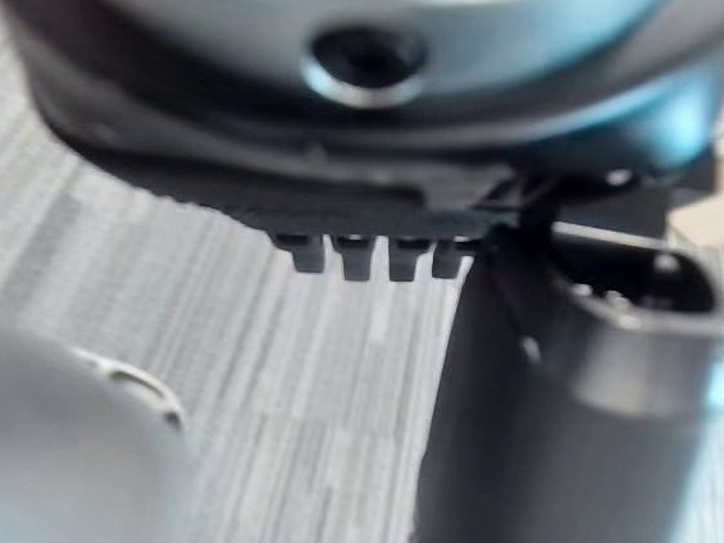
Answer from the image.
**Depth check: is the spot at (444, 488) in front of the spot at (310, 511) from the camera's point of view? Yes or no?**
yes

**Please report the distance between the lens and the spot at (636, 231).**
5.5 centimetres

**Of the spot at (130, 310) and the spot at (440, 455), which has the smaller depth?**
the spot at (440, 455)

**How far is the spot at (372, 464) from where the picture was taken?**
63.7 centimetres

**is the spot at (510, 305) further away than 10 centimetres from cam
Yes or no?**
no

